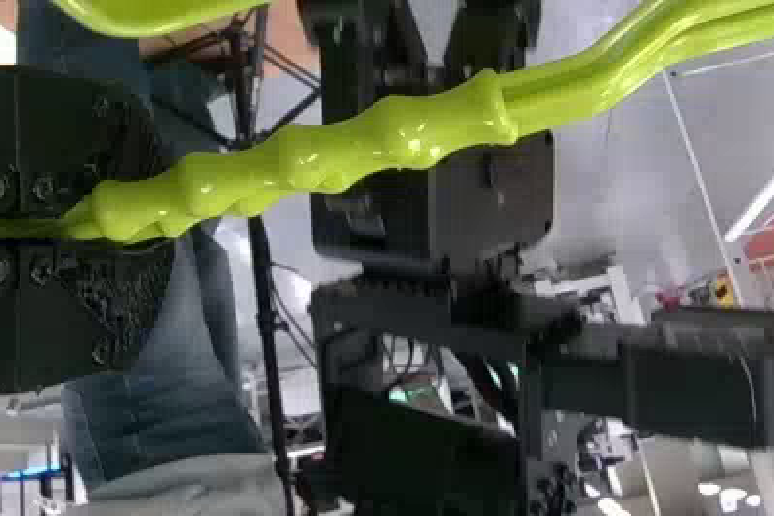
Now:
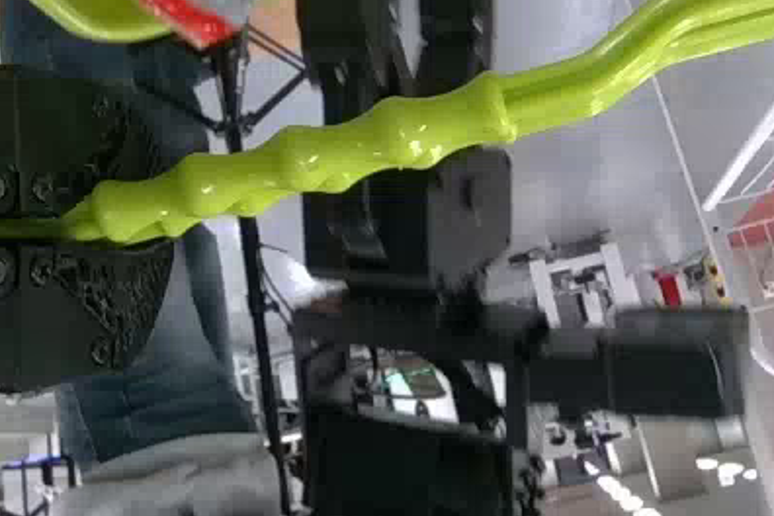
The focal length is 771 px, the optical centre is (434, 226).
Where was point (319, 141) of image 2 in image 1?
moved
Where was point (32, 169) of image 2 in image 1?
on the gripper
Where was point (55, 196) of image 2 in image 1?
on the gripper
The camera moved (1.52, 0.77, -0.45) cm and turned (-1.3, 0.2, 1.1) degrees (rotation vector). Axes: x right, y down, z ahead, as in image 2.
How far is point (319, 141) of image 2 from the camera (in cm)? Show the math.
In image 1: it moved, so can't triangulate
Depth ≈ 17.6 cm
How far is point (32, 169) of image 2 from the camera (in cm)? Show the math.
In image 1: it moves with the camera, so can't triangulate
Depth ≈ 16.1 cm
